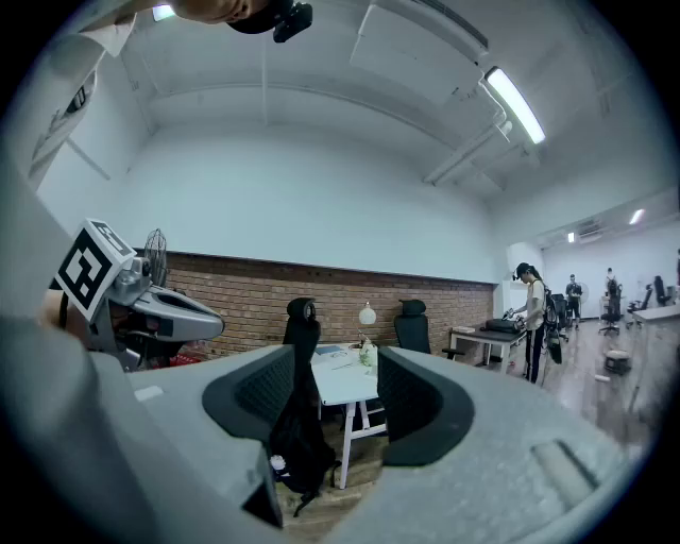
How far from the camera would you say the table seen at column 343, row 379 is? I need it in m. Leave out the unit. 0.73
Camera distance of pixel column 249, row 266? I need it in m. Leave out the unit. 1.33
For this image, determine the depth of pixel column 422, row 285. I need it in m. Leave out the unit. 1.74
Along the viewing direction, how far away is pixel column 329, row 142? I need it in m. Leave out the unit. 1.56
